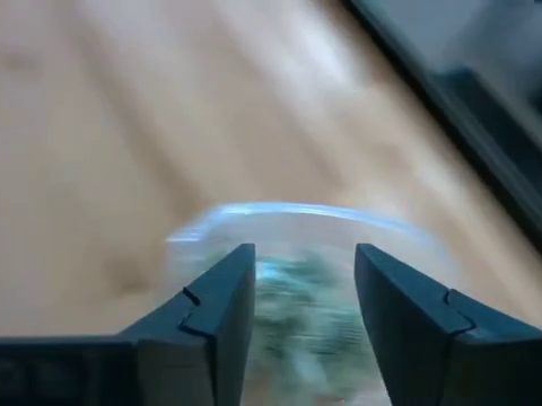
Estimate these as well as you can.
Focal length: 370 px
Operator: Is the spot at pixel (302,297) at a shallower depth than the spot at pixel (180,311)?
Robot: No.
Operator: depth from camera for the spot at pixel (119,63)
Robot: About 9.3 inches.
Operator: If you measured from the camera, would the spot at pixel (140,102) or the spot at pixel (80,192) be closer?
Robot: The spot at pixel (80,192).
